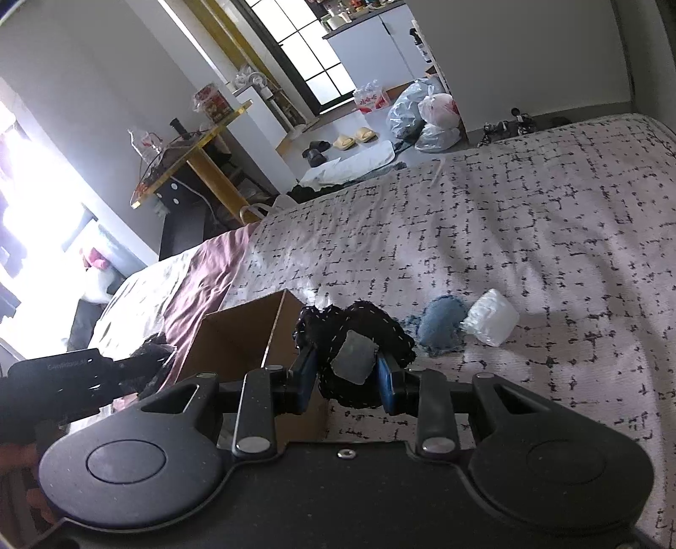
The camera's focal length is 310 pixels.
| line length point [166, 405] to point [361, 72] (metres) | 2.70 |
| line length point [107, 133] to point [219, 51] (metres) | 1.83 |
| line length point [382, 106] to point [513, 403] (metres) | 2.53 |
| camera range to point [219, 51] (metres) | 2.34 |
| farther item, point [166, 405] vs point [382, 106] | point [382, 106] |
| more remote of point [513, 403] and point [326, 178] | point [326, 178] |
| lens-to-point [107, 133] distance (metres) | 1.23 |
| point [361, 72] range from camera (metres) | 2.16 |
